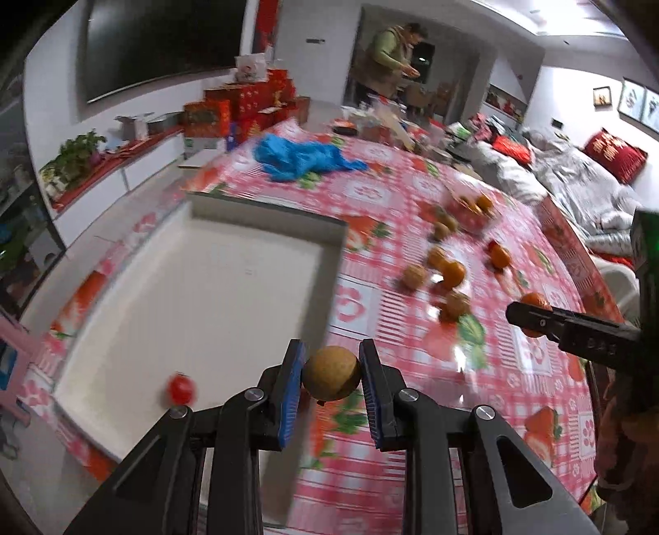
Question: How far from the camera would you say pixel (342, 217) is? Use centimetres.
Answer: 35.6 centimeters

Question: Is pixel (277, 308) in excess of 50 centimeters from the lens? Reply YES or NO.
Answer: NO

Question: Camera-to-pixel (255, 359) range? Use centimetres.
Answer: 19.5 centimeters

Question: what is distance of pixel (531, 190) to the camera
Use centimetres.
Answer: 119.6 centimeters

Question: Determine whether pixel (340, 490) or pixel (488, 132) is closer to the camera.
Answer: Pixel (340, 490)

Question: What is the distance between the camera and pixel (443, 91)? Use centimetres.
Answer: 357.7 centimeters

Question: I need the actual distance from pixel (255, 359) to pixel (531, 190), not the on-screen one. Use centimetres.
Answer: 181.9 centimeters

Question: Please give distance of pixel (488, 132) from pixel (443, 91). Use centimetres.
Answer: 273.2 centimeters

